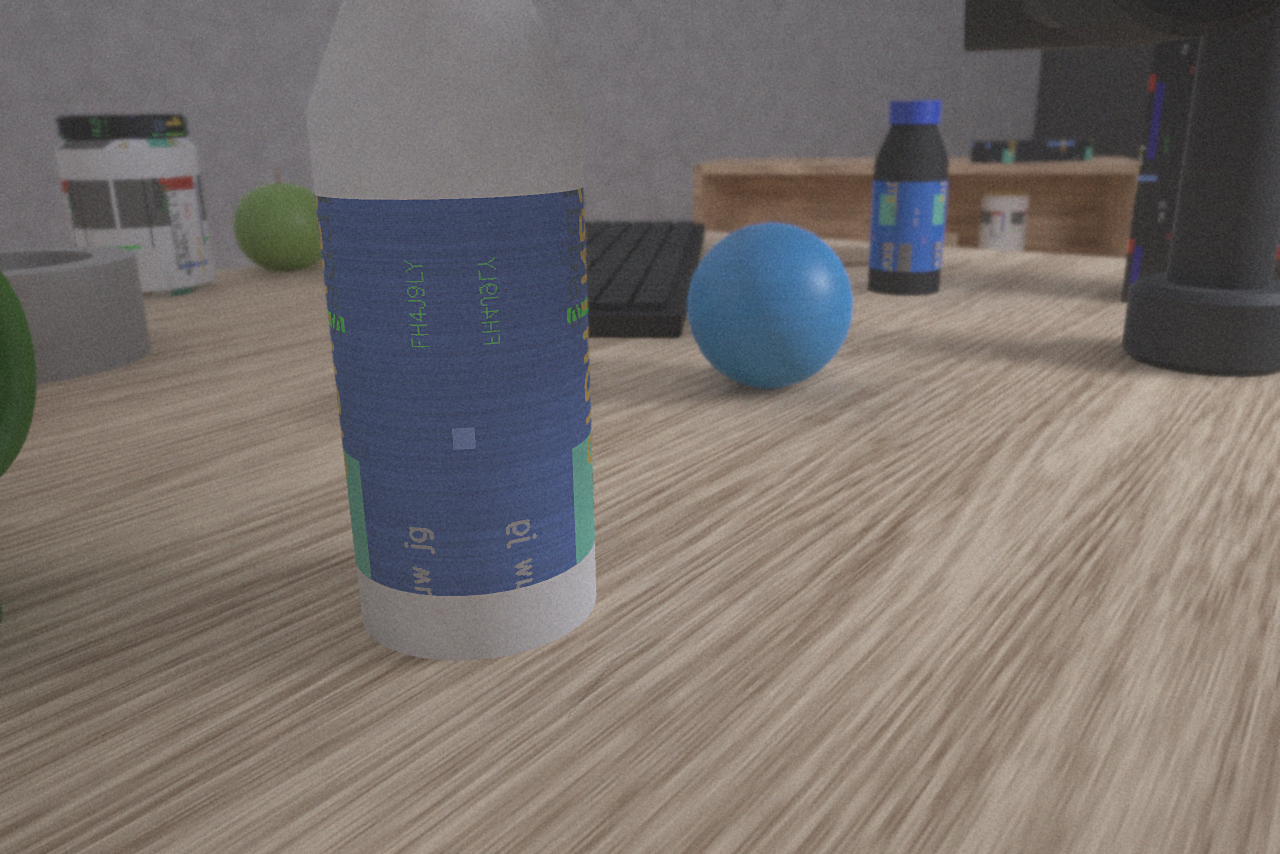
[request] how far away is the jar seen at (138, 196) from the camera in this shot
[reply] approx. 61.4cm
[request] how far away is the ball seen at (770, 305) from the camera in this shot
[reply] approx. 36.8cm
[request] how far away is point (529, 530) from the camera in this shot
[reply] approx. 20.2cm
[request] how far away is the bottle seen at (909, 203) from the camera in this shot
[reply] approx. 59.0cm
[request] how far away is point (351, 452) from the camera in this shot
[reply] approx. 20.3cm
[request] how far away is point (739, 263) from the camera in this shot
[reply] approx. 37.4cm
[request] Is it the case that point (437, 487) lies farther from the camera than point (317, 346)?
[reply] no
